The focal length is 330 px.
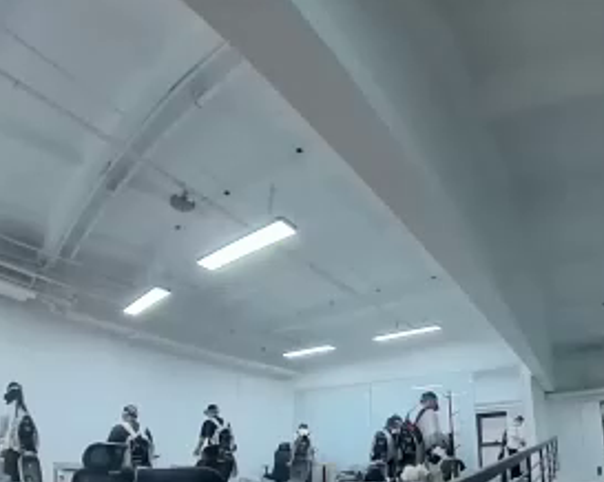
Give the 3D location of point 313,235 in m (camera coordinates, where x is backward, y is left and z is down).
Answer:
(-4.454, -0.136, -0.069)

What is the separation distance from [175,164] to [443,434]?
12.254 ft

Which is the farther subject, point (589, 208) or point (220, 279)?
point (220, 279)

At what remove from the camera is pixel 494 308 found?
2.175 metres

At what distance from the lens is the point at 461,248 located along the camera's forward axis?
163.7 cm

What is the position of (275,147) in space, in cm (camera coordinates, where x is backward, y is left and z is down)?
(-330.3, 25.7, -84.3)

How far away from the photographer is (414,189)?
4.407 ft

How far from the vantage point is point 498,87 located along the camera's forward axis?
2181 millimetres

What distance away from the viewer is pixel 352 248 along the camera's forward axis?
4583 mm

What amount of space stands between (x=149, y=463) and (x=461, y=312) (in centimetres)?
500.0

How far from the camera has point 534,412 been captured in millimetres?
3772

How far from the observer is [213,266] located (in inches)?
137.35

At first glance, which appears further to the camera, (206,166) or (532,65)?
(206,166)

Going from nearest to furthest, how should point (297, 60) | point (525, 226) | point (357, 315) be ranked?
point (297, 60), point (525, 226), point (357, 315)

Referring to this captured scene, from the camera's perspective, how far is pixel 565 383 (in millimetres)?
4417

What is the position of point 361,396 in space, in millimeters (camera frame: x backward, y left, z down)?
(-5660, -942, 2797)

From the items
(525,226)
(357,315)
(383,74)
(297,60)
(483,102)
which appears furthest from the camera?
(357,315)

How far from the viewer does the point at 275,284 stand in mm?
5612

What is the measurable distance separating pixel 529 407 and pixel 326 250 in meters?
3.957

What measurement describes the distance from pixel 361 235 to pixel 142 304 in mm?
2903

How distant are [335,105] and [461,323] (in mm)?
5164

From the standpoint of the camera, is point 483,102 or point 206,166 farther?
point 206,166

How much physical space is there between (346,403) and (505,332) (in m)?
3.994
